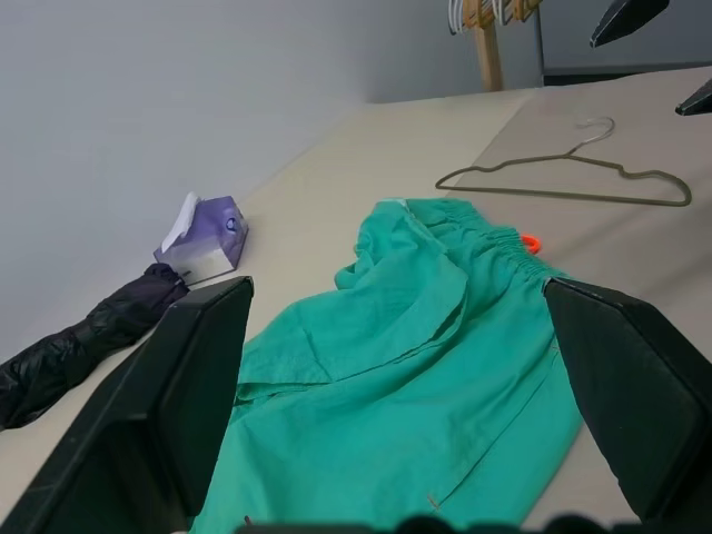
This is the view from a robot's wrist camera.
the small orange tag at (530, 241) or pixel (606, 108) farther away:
pixel (606, 108)
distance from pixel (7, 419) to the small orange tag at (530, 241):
59 cm
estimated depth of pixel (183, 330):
7 cm
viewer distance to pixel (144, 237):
67 cm
